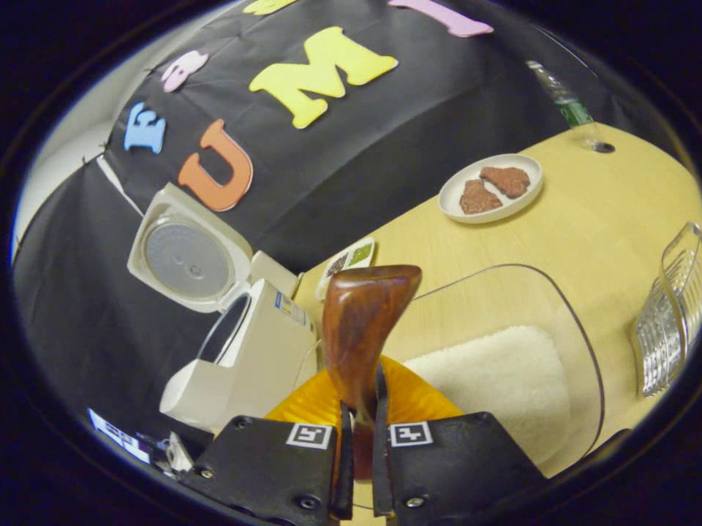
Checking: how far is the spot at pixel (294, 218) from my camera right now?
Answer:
71.6 cm
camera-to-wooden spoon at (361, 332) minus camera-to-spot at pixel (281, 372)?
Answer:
-16.9 cm
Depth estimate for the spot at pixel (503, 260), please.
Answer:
25.4 cm
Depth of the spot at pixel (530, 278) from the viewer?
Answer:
20.5 cm
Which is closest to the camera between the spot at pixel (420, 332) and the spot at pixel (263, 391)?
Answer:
the spot at pixel (263, 391)
